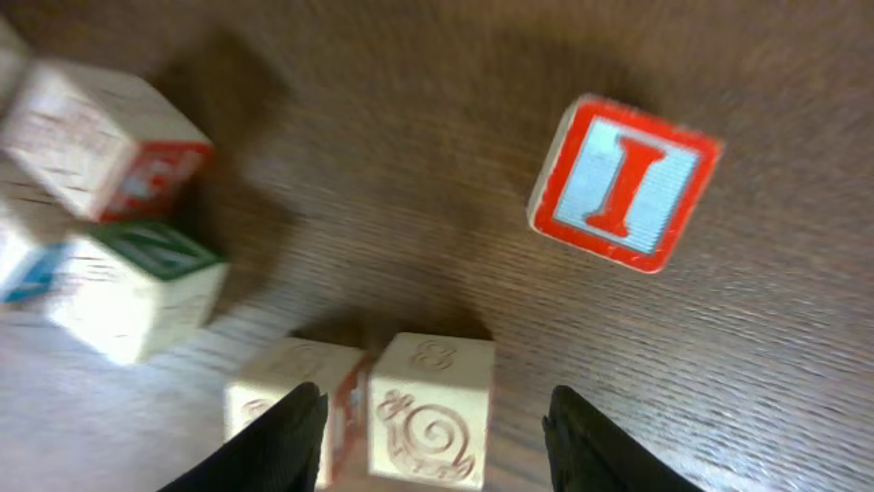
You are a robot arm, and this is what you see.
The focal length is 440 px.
Is 'go left' good advice for getting the gripper to the red-lettered end block near (x=630, y=166), judging by the camera view?
Options: yes | no
Answer: no
If you convert top-origin pixel y to y-up coordinates using y' = height - y, which has the smaller y', the red-lettered end block near (x=630, y=166) or the picture block near (x=429, y=398)?
Options: the picture block | the red-lettered end block
Answer: the picture block
If I tell a helper to swap the picture block near (x=429, y=398) with the red-lettered end block near (x=630, y=166), in which direction would they carry the picture block near (x=429, y=398) across the image, left or right?
Options: right | left
Answer: right
